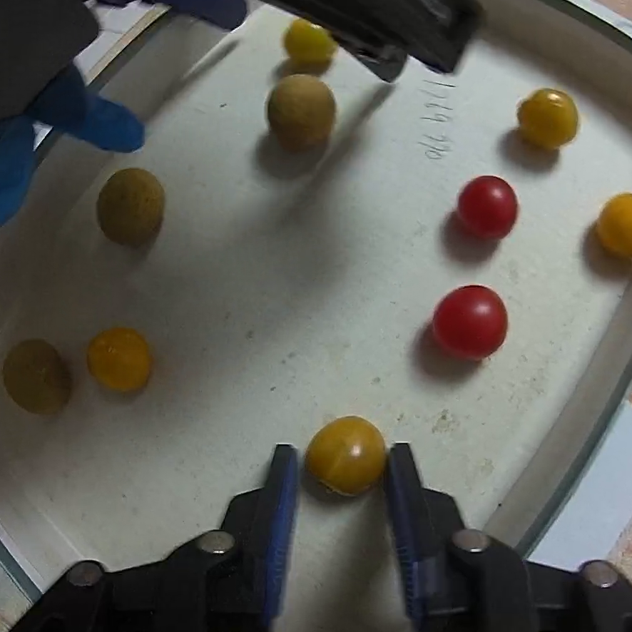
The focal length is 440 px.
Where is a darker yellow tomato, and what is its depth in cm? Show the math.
Pixel: (345, 454)
Endpoints: (320, 484), (376, 428)
Apparent size = √((376 - 320)² + (484 - 428)²) = 79 px
Actual size ≈ 2.2 cm
Depth = focal length × actual size / apparent size = 440 × 2.2 / 79 = 12.3 cm
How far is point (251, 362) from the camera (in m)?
0.136
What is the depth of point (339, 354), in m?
0.133
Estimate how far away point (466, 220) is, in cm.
12.4
